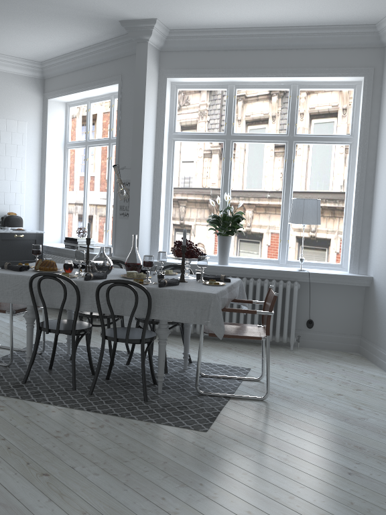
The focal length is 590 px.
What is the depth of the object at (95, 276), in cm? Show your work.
Edges: (84, 277), (107, 274)
True size: about 18.9 cm
Size in the image = sqrt((107 - 84)^2 + (277 - 274)^2) = 23 px
Distance = focal length * true size / size in the image = 590 * 18.9 / 23 = 484.8 cm
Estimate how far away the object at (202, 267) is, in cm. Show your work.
Edges: (207, 255), (200, 281)
True size: about 21.5 cm
Size in the image = sqrt((207 - 200)^2 + (281 - 255)^2) = 27 px
Distance = focal length * true size / size in the image = 590 * 21.5 / 27 = 469.8 cm
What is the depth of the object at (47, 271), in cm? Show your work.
Edges: (35, 269), (62, 271)
True size: about 23.5 cm
Size in the image = sqrt((62 - 35)^2 + (271 - 269)^2) = 27 px
Distance = focal length * true size / size in the image = 590 * 23.5 / 27 = 513.5 cm
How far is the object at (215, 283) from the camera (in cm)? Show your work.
Edges: (203, 282), (225, 284)
True size: about 17.8 cm
Size in the image = sqrt((225 - 203)^2 + (284 - 282)^2) = 22 px
Distance = focal length * true size / size in the image = 590 * 17.8 / 22 = 477.4 cm
